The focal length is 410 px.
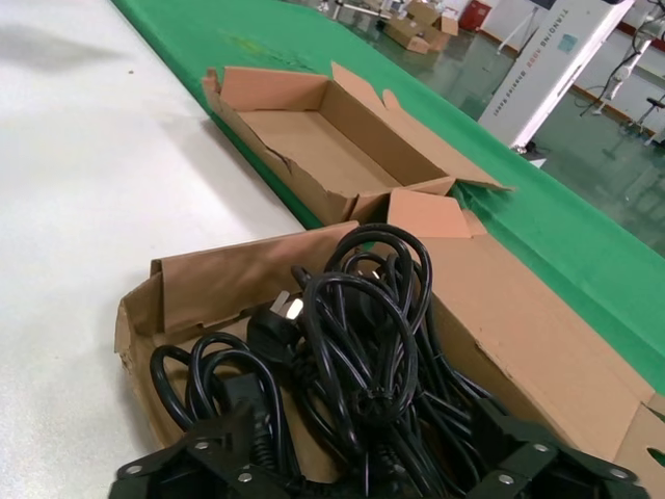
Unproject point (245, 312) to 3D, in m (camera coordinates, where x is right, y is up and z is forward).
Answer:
(-0.064, -0.044, 0.293)

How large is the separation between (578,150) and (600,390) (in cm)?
437.4

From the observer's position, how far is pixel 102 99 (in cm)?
43.8

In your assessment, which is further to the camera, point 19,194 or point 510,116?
point 510,116

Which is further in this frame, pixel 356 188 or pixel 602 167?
pixel 602 167

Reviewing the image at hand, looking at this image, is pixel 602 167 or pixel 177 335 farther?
pixel 602 167

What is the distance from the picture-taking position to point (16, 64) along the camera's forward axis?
0.429 meters

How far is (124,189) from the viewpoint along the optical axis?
35.4cm

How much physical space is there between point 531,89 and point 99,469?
2569mm

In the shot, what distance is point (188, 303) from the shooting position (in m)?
0.252

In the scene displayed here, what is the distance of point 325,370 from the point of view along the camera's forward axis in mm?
196

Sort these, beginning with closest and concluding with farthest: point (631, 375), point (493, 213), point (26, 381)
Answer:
point (26, 381) → point (631, 375) → point (493, 213)

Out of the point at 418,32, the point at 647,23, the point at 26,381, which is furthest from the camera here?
the point at 418,32

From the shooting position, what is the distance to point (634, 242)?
0.686 m

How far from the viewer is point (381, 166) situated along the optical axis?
1.802ft

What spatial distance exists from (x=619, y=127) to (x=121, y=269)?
6624mm

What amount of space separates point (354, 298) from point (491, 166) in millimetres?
550

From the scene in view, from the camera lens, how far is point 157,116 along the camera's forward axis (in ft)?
1.481

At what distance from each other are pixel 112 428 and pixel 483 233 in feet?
1.463

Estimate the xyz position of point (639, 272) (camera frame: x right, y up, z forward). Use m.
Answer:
(0.461, -0.032, 0.609)

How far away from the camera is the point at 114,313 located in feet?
0.888

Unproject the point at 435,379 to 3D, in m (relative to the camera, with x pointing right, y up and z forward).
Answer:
(0.070, -0.089, 0.282)

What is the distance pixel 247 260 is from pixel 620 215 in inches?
145.51
